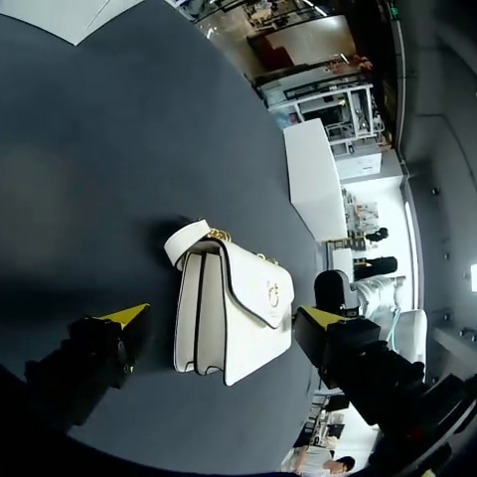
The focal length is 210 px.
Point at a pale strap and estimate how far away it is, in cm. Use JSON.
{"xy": [180, 242], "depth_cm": 17.9}
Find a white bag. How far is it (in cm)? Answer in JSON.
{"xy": [234, 327], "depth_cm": 17.6}
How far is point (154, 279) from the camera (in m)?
0.18
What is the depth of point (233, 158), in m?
0.34
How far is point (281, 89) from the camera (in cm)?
262.3
